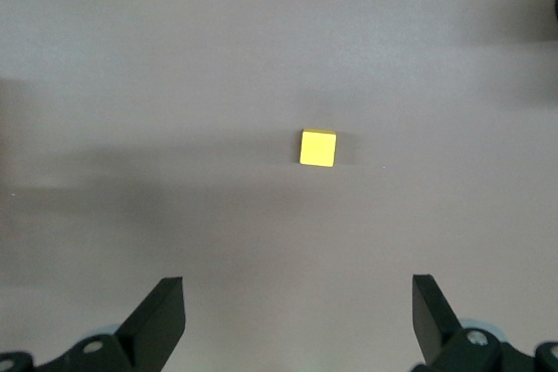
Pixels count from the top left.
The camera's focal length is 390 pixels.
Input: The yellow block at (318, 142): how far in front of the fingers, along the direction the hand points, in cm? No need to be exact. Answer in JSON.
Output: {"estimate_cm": 42}
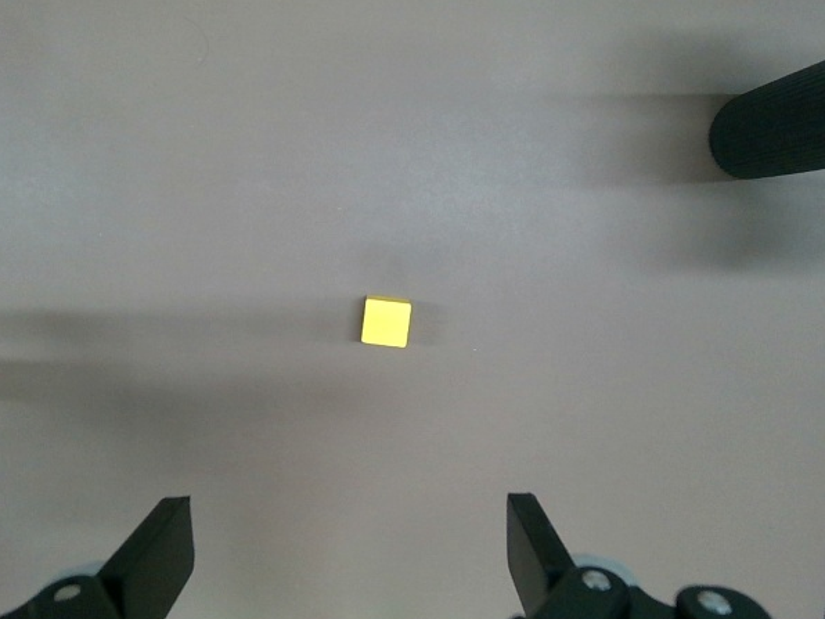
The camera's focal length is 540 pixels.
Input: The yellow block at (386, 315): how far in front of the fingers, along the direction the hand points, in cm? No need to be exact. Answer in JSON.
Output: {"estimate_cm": 43}
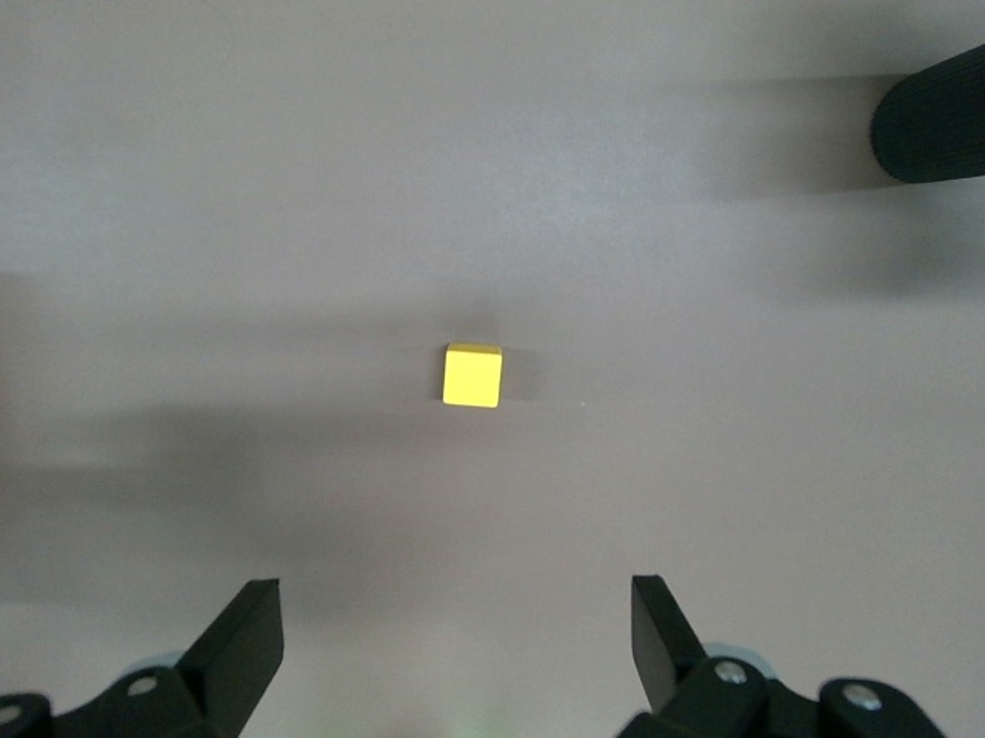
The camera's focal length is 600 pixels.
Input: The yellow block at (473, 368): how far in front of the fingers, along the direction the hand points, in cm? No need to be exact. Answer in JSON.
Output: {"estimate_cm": 38}
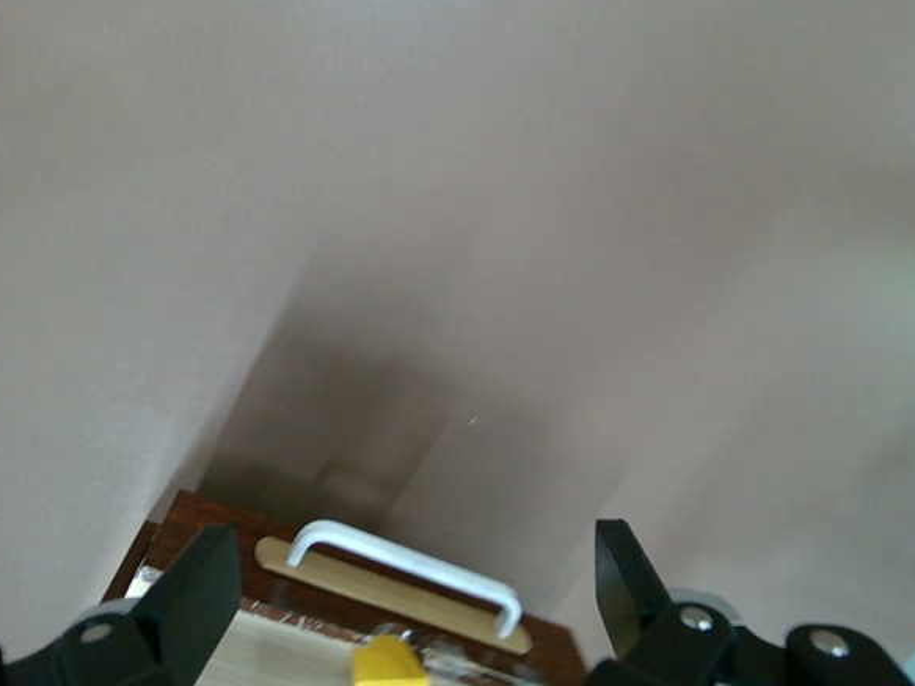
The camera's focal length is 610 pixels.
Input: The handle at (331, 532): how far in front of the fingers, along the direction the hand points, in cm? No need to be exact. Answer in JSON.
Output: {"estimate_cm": 21}
